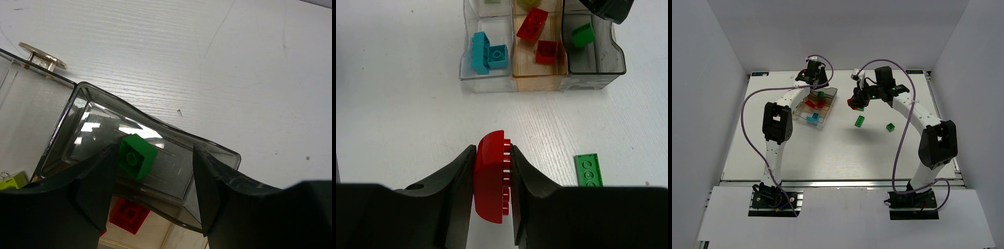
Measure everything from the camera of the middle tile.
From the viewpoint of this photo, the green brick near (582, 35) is 33.3 cm away.
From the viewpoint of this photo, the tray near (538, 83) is 31.4 cm away.
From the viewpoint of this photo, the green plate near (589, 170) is 31.1 cm away.
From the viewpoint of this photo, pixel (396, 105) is 37.5 cm away.
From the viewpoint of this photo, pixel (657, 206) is 3.2 cm away.
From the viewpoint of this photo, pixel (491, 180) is 12.4 cm away.
